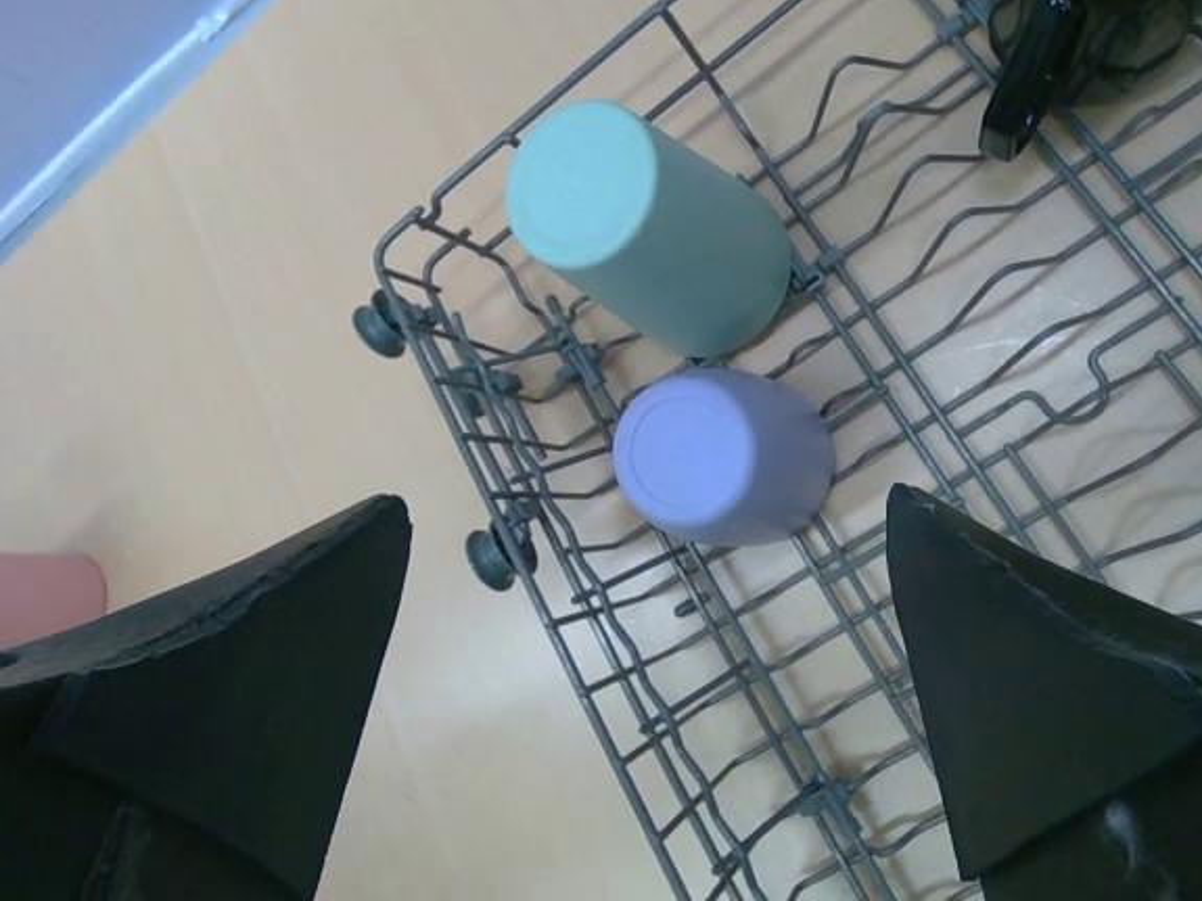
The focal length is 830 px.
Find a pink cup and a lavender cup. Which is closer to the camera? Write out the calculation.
Pink cup: pixel (53, 592), depth ≈ 51.4 cm
Lavender cup: pixel (722, 452), depth ≈ 27.8 cm
Comparison: 27.8 < 51.4
Answer: lavender cup
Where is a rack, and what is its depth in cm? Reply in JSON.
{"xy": [1075, 337], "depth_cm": 34.8}
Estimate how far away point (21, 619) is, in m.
0.494
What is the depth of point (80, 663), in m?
0.078
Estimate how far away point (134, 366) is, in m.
0.555
